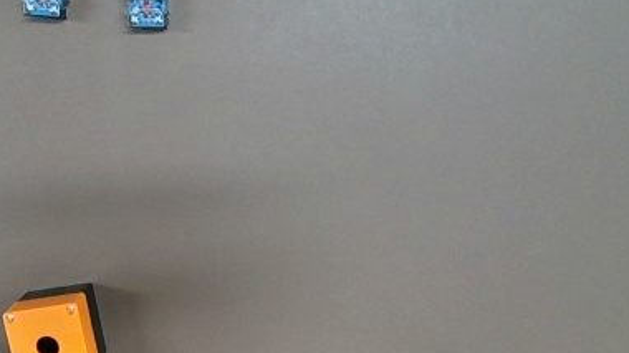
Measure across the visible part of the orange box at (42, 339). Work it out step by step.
True span ≈ 8.6 cm
Endpoints: (10, 347), (100, 327)
Apparent span = sqrt((100 - 10)^2 + (347 - 327)^2) = 92 px
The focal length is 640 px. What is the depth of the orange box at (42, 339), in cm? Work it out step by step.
Distance = focal length * true span / apparent span = 640 * 8.6 / 92 = 59.8 cm
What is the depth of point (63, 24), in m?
0.609
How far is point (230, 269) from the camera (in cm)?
64.5
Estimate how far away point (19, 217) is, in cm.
64.4
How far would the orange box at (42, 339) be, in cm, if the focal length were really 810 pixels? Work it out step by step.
Distance = focal length * true span / apparent span = 810 * 8.6 / 92 = 75.7 cm
